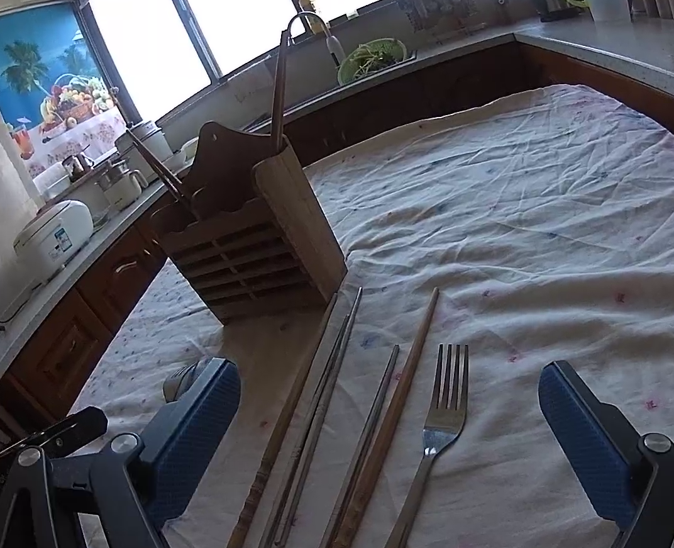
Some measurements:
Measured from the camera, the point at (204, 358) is 14.6 in away.
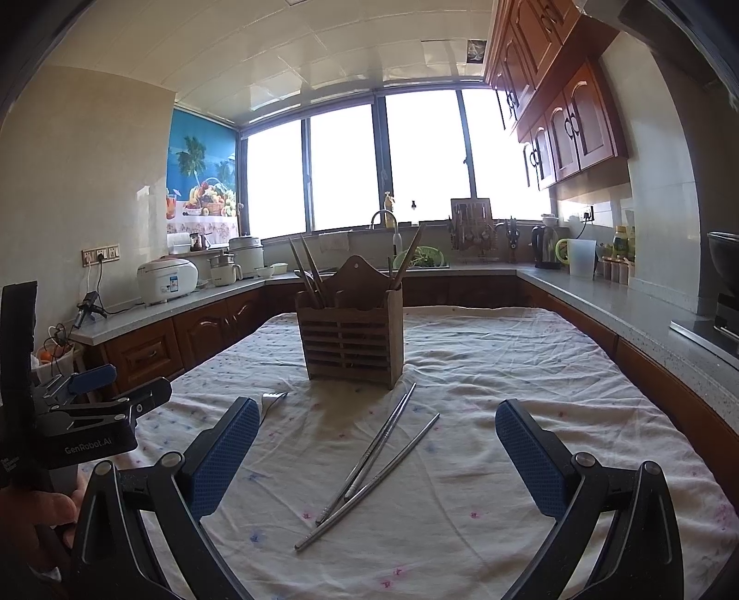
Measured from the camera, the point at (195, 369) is 18.8 in away.
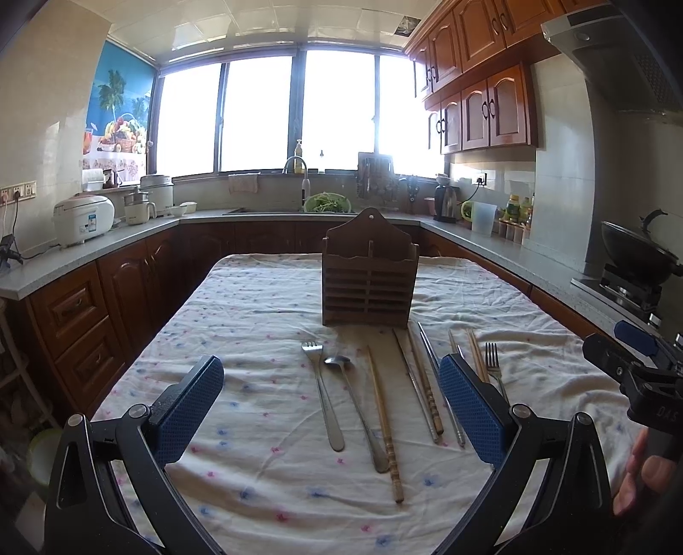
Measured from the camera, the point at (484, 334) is 15.2 in away.
